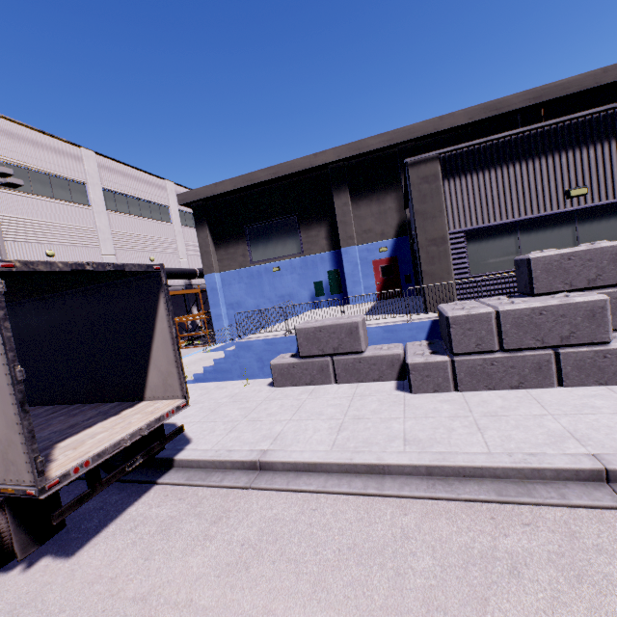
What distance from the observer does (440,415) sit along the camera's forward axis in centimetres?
610

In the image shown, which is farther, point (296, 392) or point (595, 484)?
point (296, 392)

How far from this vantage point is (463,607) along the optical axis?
2.87 metres

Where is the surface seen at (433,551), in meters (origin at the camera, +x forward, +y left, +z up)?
(3.49, -1.41, -2.75)

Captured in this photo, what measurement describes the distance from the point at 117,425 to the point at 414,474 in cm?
497

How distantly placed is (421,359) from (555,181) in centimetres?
701

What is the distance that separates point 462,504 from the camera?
410cm

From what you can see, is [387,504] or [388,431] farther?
[388,431]

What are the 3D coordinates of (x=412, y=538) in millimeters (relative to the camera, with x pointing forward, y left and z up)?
(3705, -1245, -2761)

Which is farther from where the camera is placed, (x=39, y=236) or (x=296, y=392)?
(x=39, y=236)

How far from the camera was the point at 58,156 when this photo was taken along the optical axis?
1995 cm

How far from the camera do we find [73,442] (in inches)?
191

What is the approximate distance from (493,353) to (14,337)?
11257 millimetres

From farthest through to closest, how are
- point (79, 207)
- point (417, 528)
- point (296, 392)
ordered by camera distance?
1. point (79, 207)
2. point (296, 392)
3. point (417, 528)

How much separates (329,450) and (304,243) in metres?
16.2

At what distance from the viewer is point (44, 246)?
728 inches

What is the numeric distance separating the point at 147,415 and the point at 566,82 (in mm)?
21497

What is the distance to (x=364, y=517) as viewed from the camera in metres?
4.15

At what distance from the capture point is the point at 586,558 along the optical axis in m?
3.14

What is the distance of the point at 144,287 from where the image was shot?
6.21 m

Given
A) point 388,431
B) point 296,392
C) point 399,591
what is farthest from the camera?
point 296,392

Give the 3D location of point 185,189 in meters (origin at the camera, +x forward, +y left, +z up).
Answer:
(31.80, 12.67, 12.27)

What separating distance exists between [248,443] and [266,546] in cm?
236
